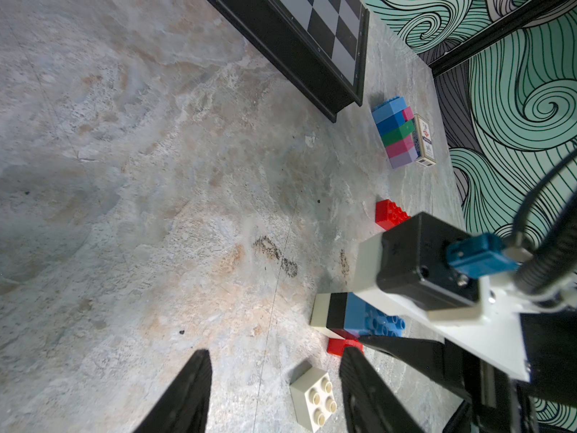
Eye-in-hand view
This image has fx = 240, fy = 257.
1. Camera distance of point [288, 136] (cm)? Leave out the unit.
27.2
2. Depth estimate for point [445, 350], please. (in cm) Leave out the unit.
16.3
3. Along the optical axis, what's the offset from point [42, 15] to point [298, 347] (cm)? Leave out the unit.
8.1
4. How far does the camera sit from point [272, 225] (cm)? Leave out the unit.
23.2
